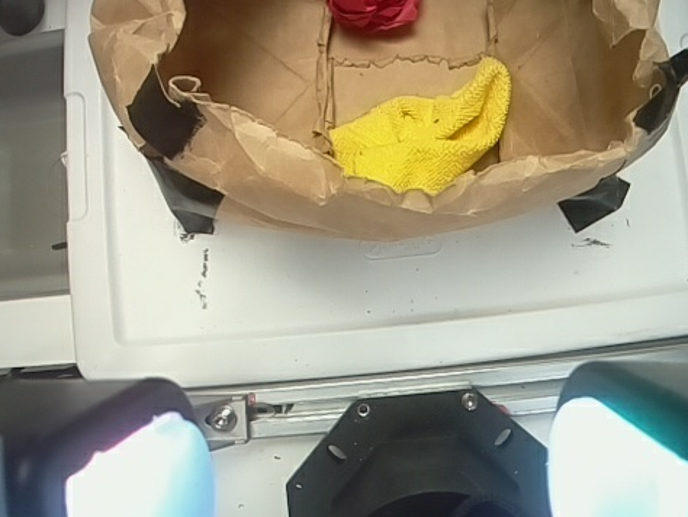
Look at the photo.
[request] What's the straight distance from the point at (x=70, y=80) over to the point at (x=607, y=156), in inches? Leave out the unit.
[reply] 12.6
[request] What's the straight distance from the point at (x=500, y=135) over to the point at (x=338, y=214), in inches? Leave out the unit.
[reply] 5.8
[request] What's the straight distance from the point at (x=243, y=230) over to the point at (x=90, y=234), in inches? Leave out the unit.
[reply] 3.8
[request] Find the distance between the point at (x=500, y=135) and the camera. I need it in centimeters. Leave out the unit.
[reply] 27.4
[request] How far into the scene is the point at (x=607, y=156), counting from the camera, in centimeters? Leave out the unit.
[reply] 16.0
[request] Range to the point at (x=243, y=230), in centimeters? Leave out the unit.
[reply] 29.2
